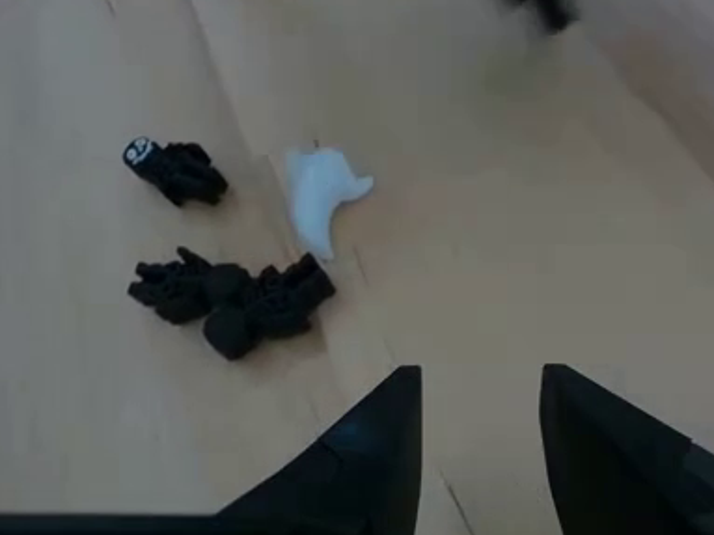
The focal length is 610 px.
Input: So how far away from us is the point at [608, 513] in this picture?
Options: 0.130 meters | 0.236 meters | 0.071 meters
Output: 0.071 meters
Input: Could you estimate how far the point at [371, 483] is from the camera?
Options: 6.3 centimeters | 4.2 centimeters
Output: 6.3 centimeters
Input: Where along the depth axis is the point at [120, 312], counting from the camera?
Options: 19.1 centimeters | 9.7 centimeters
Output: 19.1 centimeters
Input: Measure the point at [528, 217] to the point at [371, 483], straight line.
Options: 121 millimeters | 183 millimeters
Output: 121 millimeters
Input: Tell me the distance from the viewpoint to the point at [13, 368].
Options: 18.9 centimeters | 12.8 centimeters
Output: 18.9 centimeters
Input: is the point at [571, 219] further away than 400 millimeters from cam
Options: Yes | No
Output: No
